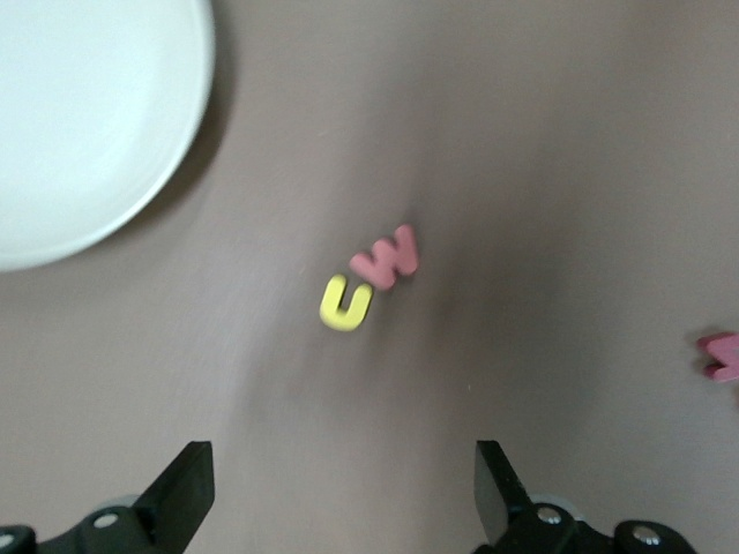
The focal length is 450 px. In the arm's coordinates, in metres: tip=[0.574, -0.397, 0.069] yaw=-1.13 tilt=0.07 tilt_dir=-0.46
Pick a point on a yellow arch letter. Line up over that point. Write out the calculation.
Yellow arch letter: pixel (342, 320)
Going straight down, the gripper lands at: (346, 391)
Gap right in the image ≈ -0.001 m
Gap up in the image ≈ 0.039 m
Image right, in the arm's axes = (cos(yaw), sin(yaw)) = (cos(-1.13), sin(-1.13)) = (0.427, -0.904)
Image up, in the arm's axes = (-sin(yaw), cos(yaw)) = (0.904, 0.427)
Move = gap right * image right + gap up * image up = -0.001 * (0.427, -0.904) + 0.039 * (0.904, 0.427) = (0.035, 0.018) m
Goal = tip + move = (0.574, -0.397) + (0.035, 0.018) = (0.609, -0.379) m
Distance to move = sqrt(0.035^2 + 0.018^2) = 0.039 m
Lined up to begin with (within 0.02 m)? 0.039 >= 0.02, so no
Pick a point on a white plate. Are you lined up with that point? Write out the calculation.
White plate: pixel (106, 77)
Going straight down, the gripper lands at: (346, 391)
Gap right in the image ≈ -0.116 m
Gap up in the image ≈ 0.164 m
Image right, in the arm's axes = (cos(yaw), sin(yaw)) = (cos(-1.13), sin(-1.13)) = (0.427, -0.904)
Image up, in the arm's axes = (-sin(yaw), cos(yaw)) = (0.904, 0.427)
Move = gap right * image right + gap up * image up = -0.116 * (0.427, -0.904) + 0.164 * (0.904, 0.427) = (0.099, 0.175) m
Goal = tip + move = (0.574, -0.397) + (0.099, 0.175) = (0.673, -0.222) m
Distance to move = sqrt(0.099^2 + 0.175^2) = 0.201 m
Lined up (within 0.02 m)? 0.201 >= 0.02, so no
